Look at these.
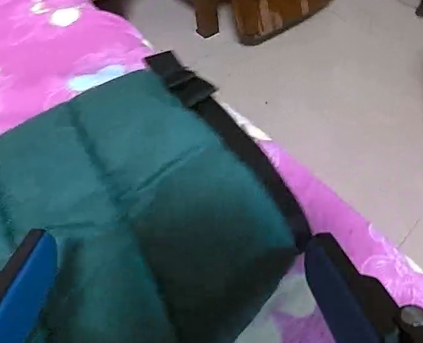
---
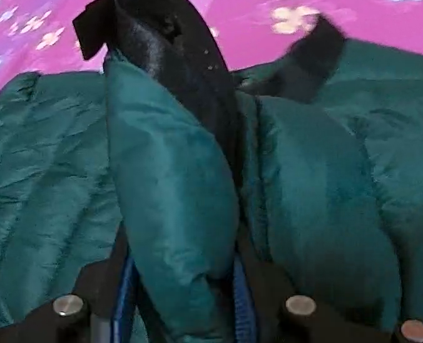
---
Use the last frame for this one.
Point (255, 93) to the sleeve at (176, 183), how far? Around 15.3 cm
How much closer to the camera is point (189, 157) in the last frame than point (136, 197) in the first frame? 4.5 cm
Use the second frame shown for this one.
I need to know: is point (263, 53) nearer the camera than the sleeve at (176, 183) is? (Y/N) N
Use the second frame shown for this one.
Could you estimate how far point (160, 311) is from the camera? Around 9.7 cm
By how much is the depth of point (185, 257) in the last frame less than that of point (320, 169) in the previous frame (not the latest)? 61.9 cm
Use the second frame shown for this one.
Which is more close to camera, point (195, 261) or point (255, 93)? Point (195, 261)
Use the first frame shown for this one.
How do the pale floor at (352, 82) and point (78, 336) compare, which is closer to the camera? Point (78, 336)
